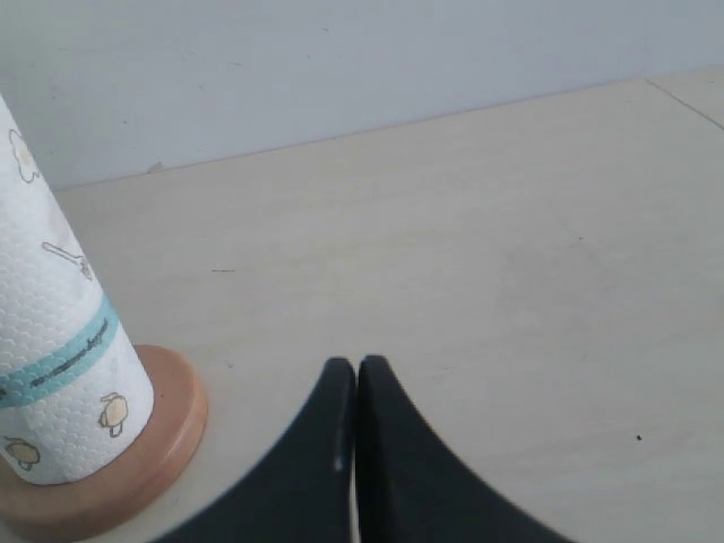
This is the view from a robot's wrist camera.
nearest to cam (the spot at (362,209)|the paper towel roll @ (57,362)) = paper towel roll @ (57,362)
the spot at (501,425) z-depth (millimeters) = 305
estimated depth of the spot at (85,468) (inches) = 11.8
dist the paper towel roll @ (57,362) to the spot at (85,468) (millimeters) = 72
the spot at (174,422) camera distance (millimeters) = 324
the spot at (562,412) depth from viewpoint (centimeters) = 30.5
